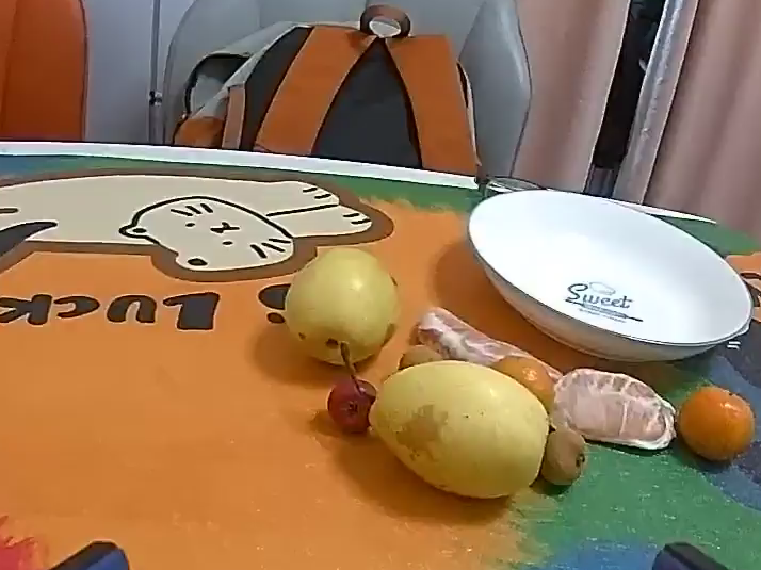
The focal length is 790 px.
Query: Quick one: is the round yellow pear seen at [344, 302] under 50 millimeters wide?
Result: No.
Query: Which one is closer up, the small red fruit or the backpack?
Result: small red fruit
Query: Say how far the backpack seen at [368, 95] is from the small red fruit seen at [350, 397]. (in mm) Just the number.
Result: 610
